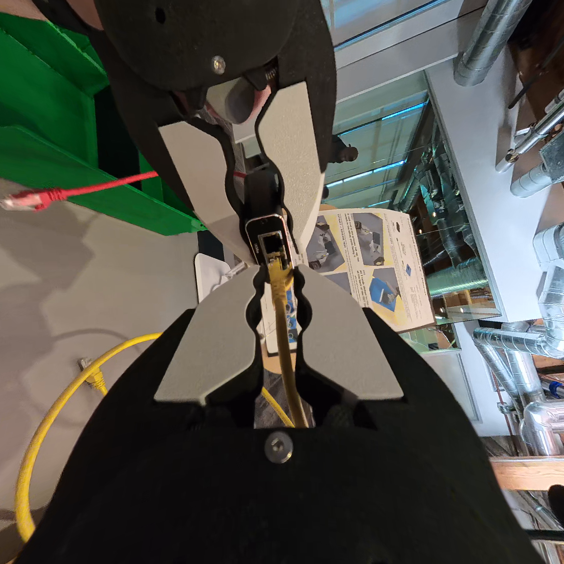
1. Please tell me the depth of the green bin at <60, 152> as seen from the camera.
0.211 meters
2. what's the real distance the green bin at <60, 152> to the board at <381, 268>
0.530 meters
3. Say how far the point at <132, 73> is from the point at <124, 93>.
0.008 meters
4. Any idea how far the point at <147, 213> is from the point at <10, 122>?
0.153 meters
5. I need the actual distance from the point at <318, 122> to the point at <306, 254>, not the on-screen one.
0.396 meters
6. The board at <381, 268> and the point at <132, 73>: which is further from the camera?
the board at <381, 268>
